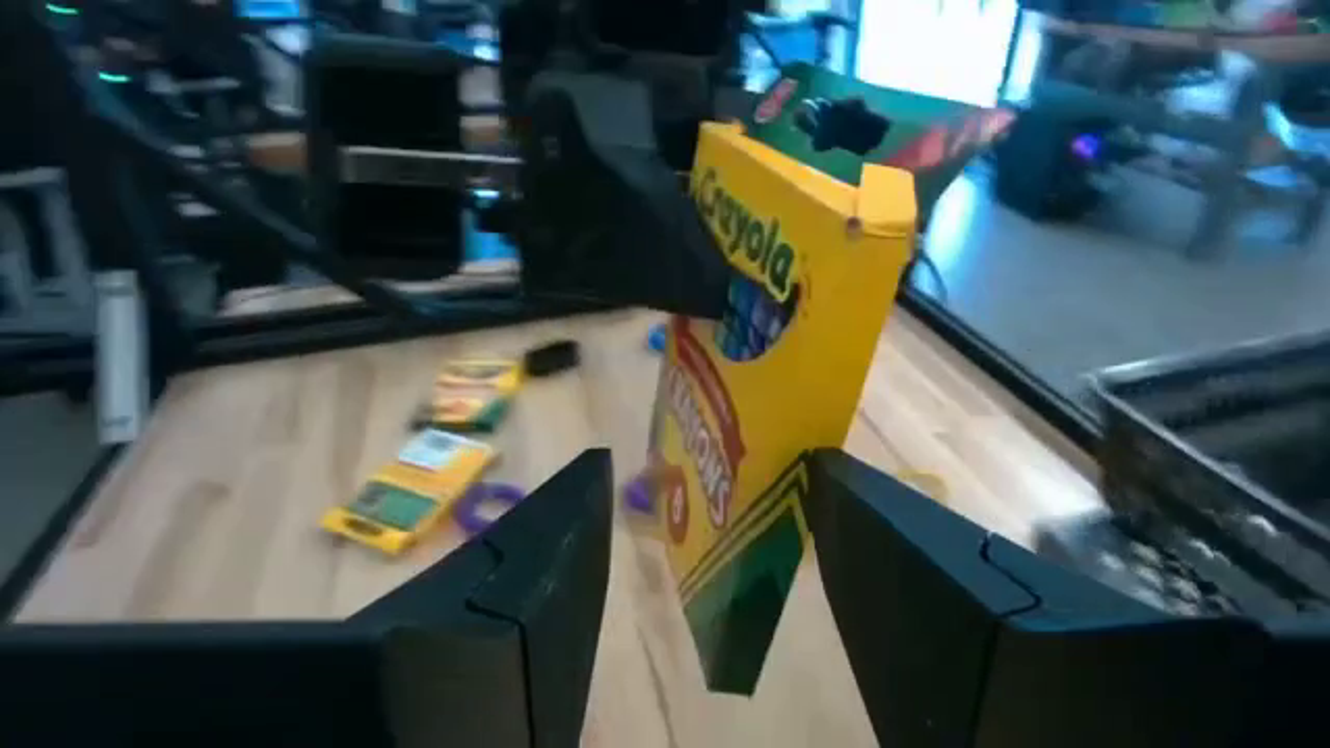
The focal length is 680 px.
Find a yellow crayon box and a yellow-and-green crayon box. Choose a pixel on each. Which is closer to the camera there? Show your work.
Yellow crayon box: at (422, 481), depth ≈ 49.1 cm
Yellow-and-green crayon box: at (763, 370), depth ≈ 12.2 cm
Depths: 12.2 < 49.1
Closer: yellow-and-green crayon box
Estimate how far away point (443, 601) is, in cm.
6.1
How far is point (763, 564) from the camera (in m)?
0.128
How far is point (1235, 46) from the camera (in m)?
2.732
